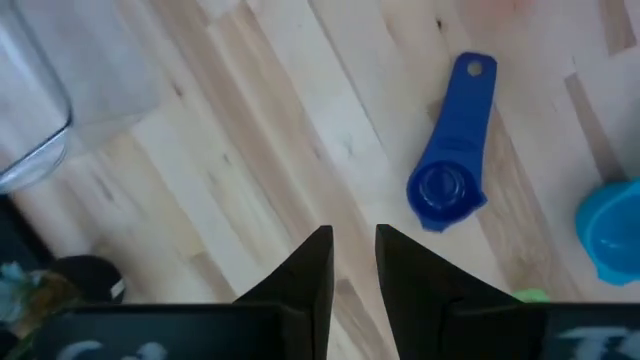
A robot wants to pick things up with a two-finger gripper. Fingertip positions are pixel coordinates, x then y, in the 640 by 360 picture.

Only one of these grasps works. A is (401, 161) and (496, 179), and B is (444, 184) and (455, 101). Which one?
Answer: A

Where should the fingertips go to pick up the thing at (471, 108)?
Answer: [[406, 144], [495, 146]]

